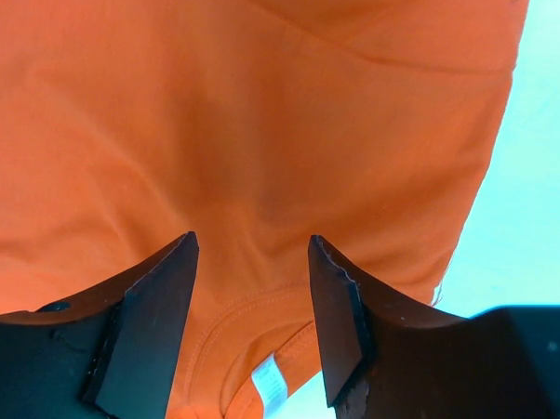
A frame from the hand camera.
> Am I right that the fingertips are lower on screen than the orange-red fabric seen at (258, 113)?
yes
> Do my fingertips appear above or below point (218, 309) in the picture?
above
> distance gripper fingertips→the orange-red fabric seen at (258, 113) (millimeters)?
57
